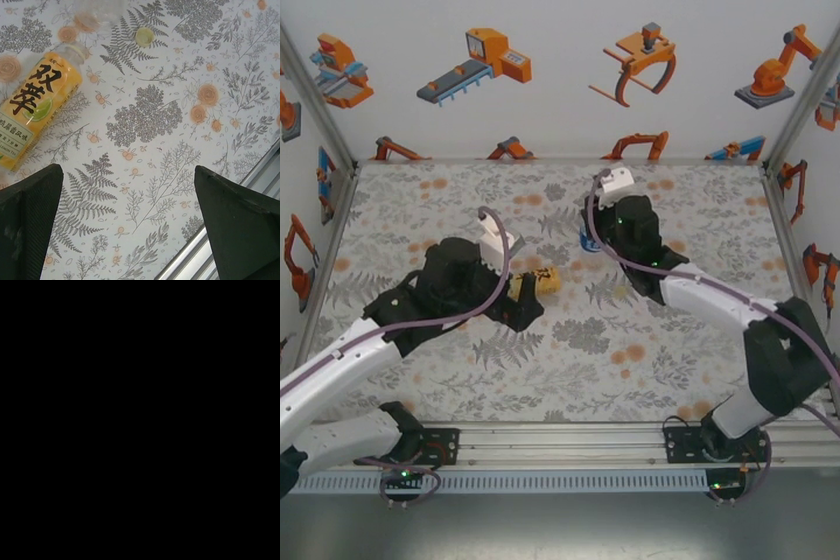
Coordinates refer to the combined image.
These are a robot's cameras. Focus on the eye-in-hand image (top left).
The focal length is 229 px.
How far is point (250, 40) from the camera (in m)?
0.434
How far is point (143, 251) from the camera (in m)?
0.341
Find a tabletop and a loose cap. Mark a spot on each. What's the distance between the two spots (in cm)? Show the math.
Tabletop: at (174, 164), depth ~ 36.9 cm
Loose cap: at (144, 36), depth ~ 38.4 cm
Offset in the image plane ~ 21.9 cm
Depth offset = 38.4 - 36.9 = 1.5 cm
Straight-line distance = sqrt(offset in the image plane**2 + depth offset**2) = sqrt(21.9**2 + 1.5**2) = 22.0 cm
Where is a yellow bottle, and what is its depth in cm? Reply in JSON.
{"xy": [23, 113], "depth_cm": 27.1}
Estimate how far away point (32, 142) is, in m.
0.288
